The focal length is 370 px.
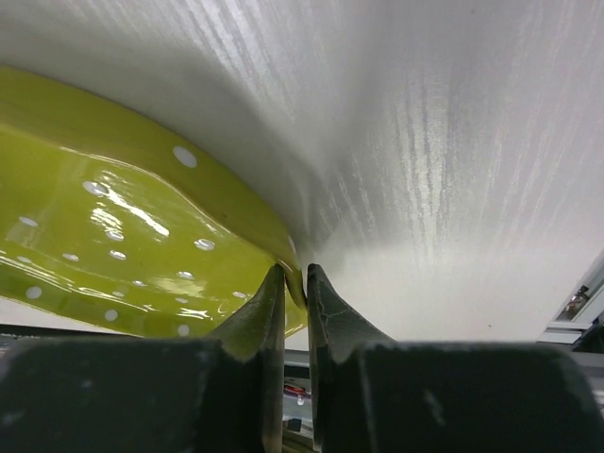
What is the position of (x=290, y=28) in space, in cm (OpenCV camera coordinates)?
(-0.2, -4.1, 7.5)

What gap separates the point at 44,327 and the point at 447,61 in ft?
1.54

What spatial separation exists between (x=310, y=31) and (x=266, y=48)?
1.1cm

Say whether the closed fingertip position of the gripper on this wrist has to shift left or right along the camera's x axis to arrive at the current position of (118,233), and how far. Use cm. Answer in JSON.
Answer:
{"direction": "left", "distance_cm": 7.2}

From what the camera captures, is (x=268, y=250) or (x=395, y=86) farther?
(x=268, y=250)

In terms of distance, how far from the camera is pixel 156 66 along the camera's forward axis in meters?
0.09

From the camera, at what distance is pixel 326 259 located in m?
0.16

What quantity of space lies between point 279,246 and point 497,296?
10.7cm

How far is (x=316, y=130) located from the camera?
9.7 centimetres

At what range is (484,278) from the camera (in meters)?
0.15

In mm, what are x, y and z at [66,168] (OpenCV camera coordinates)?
(-74, -19, 115)

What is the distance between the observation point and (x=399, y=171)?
10.5 centimetres

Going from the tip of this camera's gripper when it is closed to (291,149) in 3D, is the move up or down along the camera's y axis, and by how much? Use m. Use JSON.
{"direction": "up", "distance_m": 0.039}

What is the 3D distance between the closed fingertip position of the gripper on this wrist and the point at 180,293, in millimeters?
78

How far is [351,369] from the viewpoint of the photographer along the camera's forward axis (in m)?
0.04

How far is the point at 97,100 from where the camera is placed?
0.09 meters

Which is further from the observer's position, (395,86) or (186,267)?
(186,267)

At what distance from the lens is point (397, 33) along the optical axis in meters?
0.07

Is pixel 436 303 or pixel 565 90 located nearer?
pixel 565 90

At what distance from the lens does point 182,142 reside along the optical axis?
0.326ft

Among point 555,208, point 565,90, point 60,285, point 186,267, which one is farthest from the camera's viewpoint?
point 60,285

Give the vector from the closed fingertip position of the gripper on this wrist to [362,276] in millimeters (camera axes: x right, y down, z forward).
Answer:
(29, 5, 15)

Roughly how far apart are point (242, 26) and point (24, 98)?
5.2cm

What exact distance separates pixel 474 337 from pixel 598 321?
0.07m

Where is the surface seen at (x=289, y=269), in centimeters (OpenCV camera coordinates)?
(-0.4, 1.3, 11.8)

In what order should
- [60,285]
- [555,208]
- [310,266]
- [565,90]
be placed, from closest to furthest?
[565,90]
[555,208]
[310,266]
[60,285]

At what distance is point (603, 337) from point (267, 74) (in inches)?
13.39
